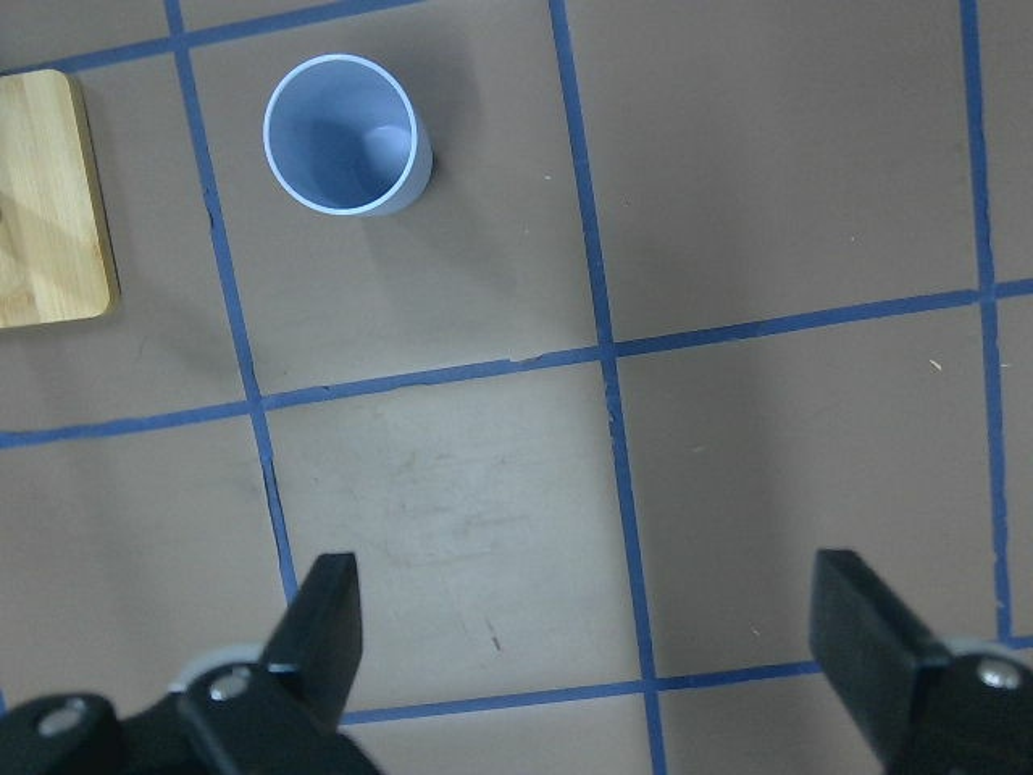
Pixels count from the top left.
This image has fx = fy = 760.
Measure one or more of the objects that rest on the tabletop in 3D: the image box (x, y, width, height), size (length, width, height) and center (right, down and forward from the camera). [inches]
- blue plastic cup: [263, 53, 170, 163]; [3.1, 3.0, 3.8]; [-3.4, -5.4, 17.1] in

